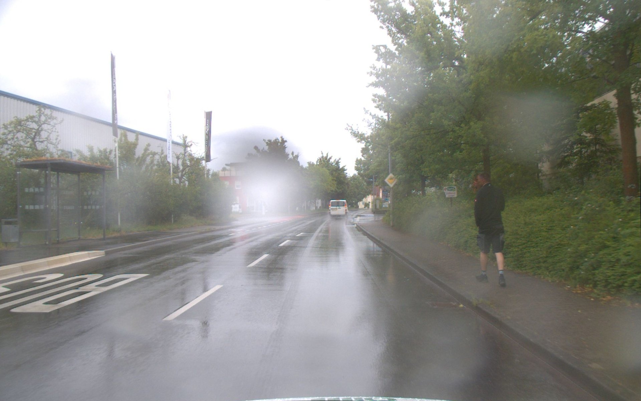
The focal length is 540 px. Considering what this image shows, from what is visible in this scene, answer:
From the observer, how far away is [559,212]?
11048mm

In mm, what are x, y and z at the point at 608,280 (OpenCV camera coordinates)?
(4167, 1173, 7954)

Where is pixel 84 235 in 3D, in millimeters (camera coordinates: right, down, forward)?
(-9090, 1381, 20325)

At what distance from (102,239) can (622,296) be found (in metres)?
17.9

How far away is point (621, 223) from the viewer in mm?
7943

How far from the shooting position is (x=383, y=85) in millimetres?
18088

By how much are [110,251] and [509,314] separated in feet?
40.7

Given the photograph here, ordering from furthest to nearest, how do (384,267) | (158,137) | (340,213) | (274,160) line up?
(274,160) → (340,213) → (158,137) → (384,267)

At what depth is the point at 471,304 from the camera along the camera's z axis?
8.04 m

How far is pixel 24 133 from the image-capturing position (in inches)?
801

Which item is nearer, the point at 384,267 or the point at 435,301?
the point at 435,301

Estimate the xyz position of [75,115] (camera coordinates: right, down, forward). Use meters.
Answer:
(-13.08, -4.11, 28.24)

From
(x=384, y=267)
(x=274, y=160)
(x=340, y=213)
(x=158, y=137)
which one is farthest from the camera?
(x=274, y=160)

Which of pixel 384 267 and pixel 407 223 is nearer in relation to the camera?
pixel 407 223

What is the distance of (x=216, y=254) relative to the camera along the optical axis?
37.6 metres

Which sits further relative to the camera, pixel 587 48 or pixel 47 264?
pixel 47 264

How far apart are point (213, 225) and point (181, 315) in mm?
26763

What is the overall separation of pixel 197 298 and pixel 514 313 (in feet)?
15.1

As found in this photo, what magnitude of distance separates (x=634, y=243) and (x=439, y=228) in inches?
487

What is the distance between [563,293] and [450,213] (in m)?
11.3

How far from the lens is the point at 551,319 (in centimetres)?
638

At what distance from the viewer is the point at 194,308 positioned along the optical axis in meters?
7.85

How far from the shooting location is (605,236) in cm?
823
